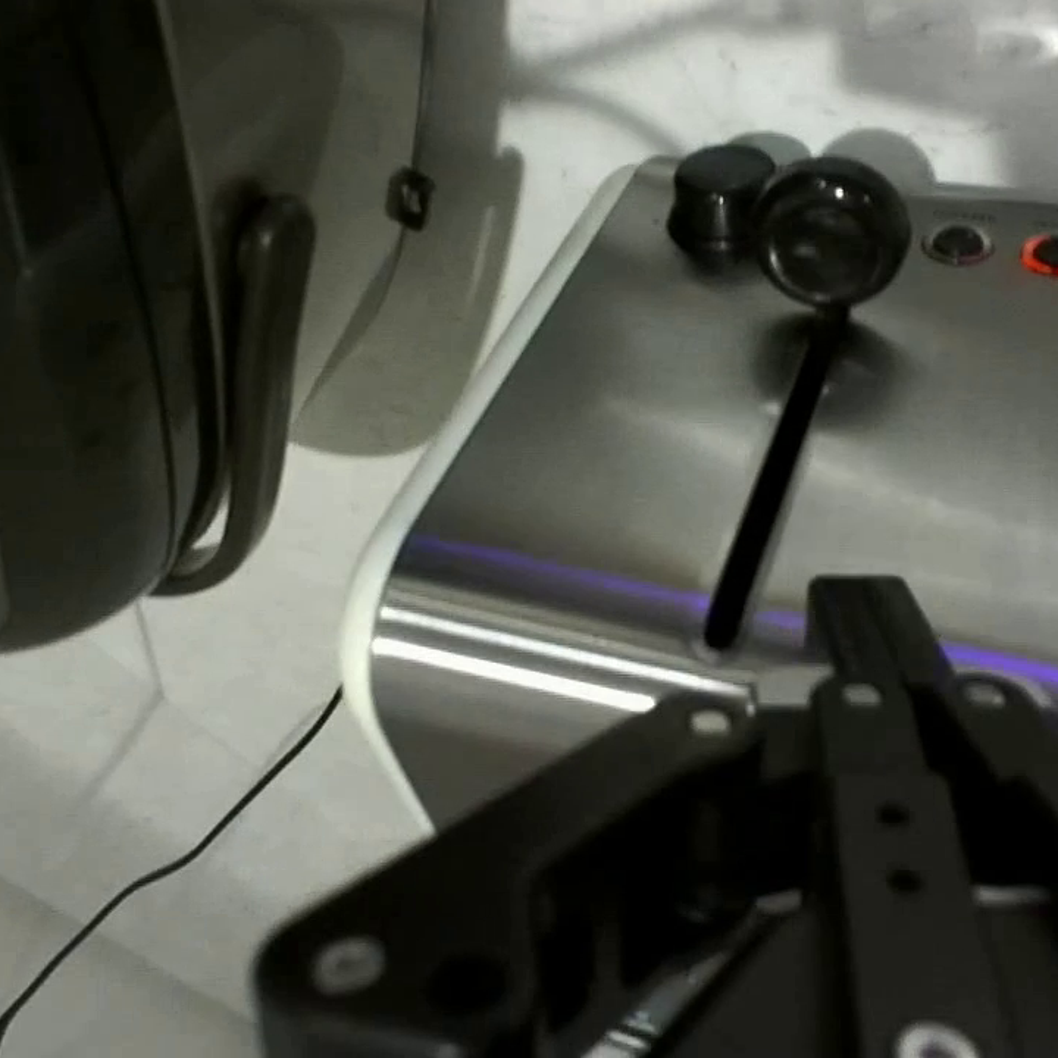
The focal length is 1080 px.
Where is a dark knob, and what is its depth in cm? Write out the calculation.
Position in the image: (830, 210)
Edge pixels: (758, 241), (908, 223)
Size in the image = √((908 − 758)² + (241 − 223)²) = 151 px
True size ≈ 3.0 cm
Distance from the camera = focal length × true size / size in the image = 1080 × 3.0 / 151 = 21.5 cm
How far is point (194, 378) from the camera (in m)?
0.225
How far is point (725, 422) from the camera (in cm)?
22.4
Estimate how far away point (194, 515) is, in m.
0.265
